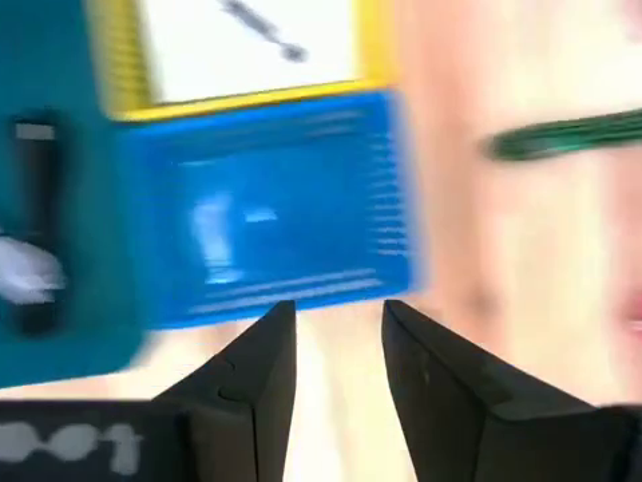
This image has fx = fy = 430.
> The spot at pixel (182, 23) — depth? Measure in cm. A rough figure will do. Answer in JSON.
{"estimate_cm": 25}
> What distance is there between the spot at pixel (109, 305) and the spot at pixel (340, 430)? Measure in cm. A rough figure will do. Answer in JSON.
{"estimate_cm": 18}
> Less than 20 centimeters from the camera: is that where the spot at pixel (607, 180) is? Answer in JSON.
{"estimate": false}
